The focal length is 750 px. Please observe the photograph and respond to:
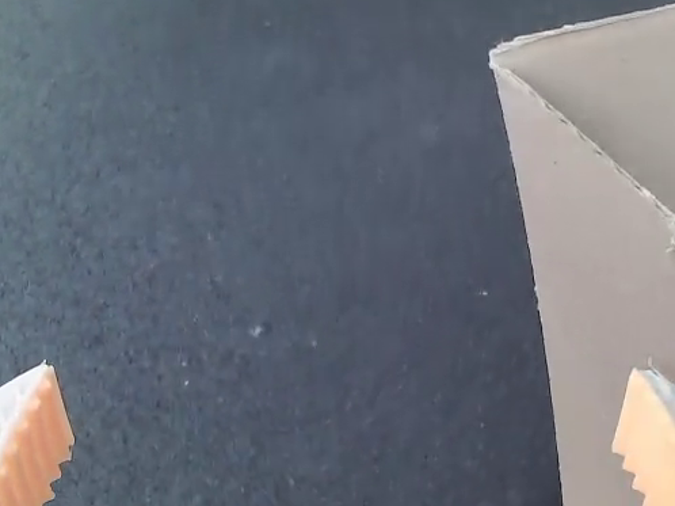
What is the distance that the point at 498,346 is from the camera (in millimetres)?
298

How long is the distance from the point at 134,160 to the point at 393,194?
4.83 inches

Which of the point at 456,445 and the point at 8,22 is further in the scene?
the point at 8,22

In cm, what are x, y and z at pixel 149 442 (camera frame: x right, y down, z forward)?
(-7.6, 7.7, 28.7)

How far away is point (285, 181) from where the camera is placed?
333mm

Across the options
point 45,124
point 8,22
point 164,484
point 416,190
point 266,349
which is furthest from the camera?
point 8,22

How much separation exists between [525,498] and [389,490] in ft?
0.18

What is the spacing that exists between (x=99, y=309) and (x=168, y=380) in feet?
0.15

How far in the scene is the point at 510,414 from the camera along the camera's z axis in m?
0.29

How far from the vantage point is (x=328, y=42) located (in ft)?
1.19

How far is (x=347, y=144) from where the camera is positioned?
33.9 cm

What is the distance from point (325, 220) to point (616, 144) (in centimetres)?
16.7

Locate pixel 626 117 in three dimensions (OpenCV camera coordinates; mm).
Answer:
(73, -35, 175)

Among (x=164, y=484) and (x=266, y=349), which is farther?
(x=266, y=349)

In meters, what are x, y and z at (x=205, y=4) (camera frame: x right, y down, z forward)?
(-0.072, -0.134, 0.380)

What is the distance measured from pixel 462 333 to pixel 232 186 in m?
0.12

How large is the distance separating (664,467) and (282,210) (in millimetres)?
241

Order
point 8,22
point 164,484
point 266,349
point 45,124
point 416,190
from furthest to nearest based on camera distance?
point 8,22 > point 45,124 > point 416,190 > point 266,349 > point 164,484

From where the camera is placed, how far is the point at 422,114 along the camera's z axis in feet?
1.13

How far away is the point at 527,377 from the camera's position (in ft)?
0.96

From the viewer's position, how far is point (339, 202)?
0.33 meters

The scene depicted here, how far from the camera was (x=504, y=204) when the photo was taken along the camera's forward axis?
0.32 meters
